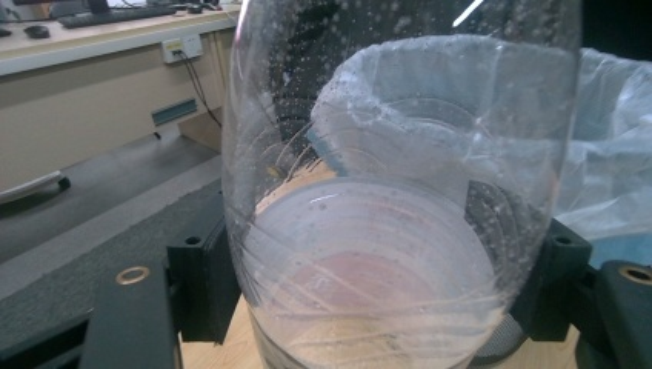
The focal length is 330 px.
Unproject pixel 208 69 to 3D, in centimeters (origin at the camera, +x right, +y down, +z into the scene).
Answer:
(-55.1, -53.7, 155.6)

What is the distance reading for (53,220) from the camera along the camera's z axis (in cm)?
151.6

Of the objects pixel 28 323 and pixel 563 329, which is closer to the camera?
pixel 563 329

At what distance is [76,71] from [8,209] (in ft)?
2.997

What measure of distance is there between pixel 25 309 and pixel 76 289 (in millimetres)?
147

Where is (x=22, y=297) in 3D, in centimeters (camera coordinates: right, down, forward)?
(-107.4, 39.9, 117.2)

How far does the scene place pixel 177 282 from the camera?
0.073 m

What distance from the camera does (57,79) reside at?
114.9 centimetres

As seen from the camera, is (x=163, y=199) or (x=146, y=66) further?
(x=163, y=199)

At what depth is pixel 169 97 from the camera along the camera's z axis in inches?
58.06

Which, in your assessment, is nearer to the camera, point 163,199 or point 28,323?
point 28,323

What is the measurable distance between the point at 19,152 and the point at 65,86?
0.275m

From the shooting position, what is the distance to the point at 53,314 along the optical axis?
3.661 feet

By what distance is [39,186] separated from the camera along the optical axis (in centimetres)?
162.3

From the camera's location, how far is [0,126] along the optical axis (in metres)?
1.087

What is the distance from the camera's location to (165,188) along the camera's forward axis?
1.697 meters

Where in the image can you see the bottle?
[400,176]

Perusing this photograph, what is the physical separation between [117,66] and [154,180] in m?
0.658
